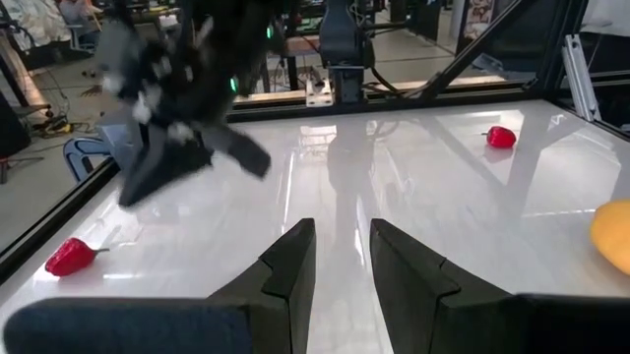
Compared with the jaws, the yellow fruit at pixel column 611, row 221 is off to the right.
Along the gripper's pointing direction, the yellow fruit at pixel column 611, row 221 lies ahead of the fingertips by 120 millimeters.
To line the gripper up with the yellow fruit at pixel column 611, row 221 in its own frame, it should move 215 millimeters right and 57 millimeters down.
